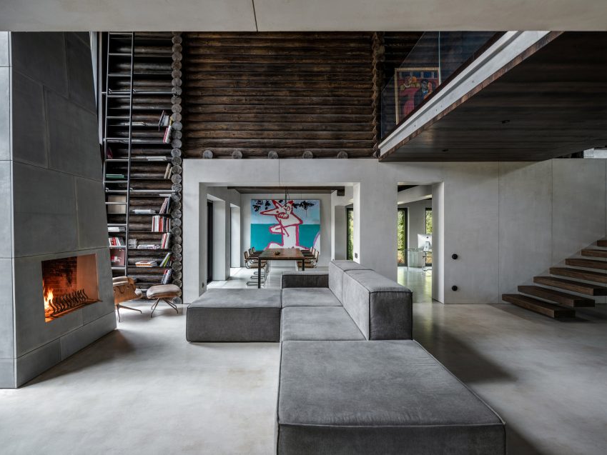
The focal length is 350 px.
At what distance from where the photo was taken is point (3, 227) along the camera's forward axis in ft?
9.57

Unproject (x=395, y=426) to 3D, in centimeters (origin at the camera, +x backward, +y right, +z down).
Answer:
(-163, 43, 93)

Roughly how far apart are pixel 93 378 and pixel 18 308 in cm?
87

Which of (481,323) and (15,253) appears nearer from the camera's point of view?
(15,253)

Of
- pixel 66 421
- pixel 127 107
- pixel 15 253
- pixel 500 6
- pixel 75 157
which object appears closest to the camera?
pixel 500 6

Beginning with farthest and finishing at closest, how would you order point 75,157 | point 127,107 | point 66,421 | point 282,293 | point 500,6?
1. point 127,107
2. point 282,293
3. point 75,157
4. point 66,421
5. point 500,6

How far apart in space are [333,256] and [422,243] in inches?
112

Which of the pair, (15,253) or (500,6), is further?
(15,253)

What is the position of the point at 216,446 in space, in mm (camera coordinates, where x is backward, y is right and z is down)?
(-2123, -535, 1341)

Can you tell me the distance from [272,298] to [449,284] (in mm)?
3567

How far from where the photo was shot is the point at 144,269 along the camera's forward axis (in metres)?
6.24

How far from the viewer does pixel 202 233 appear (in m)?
6.45

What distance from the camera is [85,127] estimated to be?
4.04 meters

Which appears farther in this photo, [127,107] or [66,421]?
[127,107]

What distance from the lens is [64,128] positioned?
3620mm

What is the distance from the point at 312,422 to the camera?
163 cm

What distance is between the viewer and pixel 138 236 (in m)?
6.26

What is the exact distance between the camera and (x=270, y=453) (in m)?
2.04

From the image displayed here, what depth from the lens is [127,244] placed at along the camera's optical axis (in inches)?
241

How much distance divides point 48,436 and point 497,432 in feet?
8.70

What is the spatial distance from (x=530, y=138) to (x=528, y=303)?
2.64 metres

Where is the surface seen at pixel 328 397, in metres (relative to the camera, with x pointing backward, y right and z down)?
(-1.85, 0.13, 0.91)

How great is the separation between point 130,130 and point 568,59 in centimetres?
613
